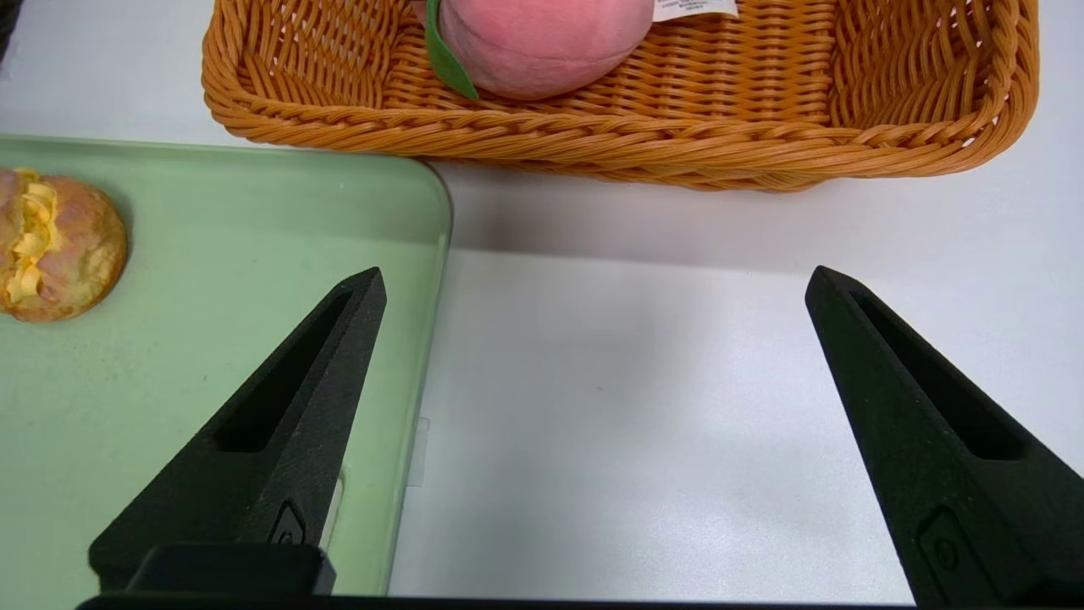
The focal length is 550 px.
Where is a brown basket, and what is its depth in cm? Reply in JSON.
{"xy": [815, 91], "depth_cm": 25.9}
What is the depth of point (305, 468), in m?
0.079
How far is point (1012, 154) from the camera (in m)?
0.258
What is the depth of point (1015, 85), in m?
0.169
